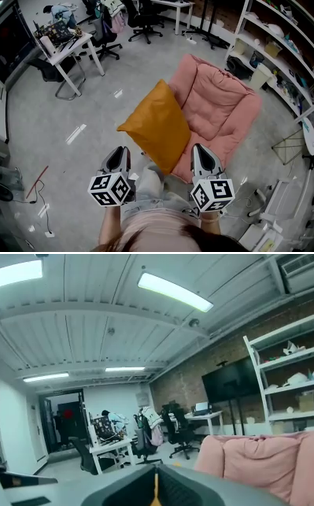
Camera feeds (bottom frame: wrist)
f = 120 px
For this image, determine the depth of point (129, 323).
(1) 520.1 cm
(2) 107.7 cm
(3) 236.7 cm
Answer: (3) 236.7 cm
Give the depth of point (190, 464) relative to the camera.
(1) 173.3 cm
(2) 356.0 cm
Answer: (1) 173.3 cm
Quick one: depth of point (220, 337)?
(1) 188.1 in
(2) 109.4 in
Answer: (2) 109.4 in
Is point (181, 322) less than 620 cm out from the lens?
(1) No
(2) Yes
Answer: (2) Yes
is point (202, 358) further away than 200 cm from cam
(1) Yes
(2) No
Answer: (1) Yes
